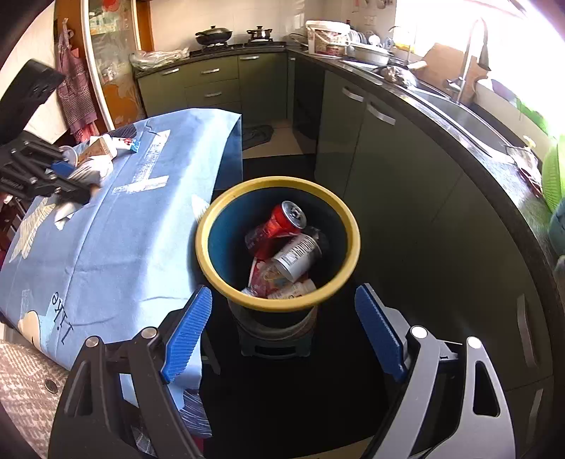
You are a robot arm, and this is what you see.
the spot at <431, 101> further than 900 mm from cam No
Determine whether the spot at <262, 288> or the spot at <159, 318> is closer to the camera. The spot at <159, 318>
Tell me how far into the scene the spot at <332, 133> sits, measured from the camera. A rough figure will do. Approx. 870 mm
Distance of the spot at <424, 87> relative to the spot at <159, 318>? A rough figure will do. Approx. 1095 mm
How far is it from the spot at <332, 133> over to the spot at <361, 392>? A rough figure will do. Approx. 1083 mm
